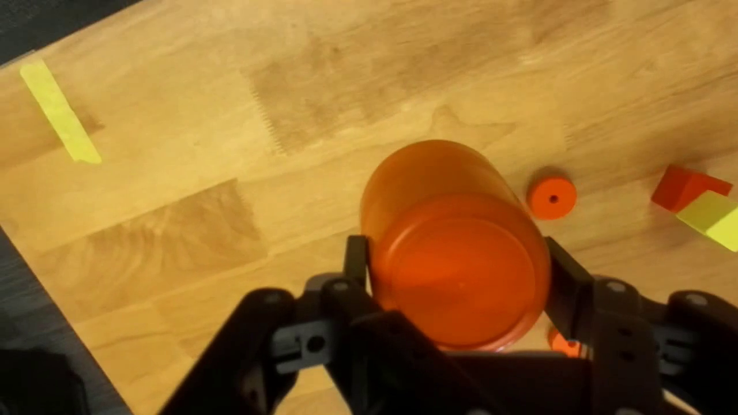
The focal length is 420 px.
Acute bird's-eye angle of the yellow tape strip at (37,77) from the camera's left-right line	68 degrees
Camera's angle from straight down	19 degrees
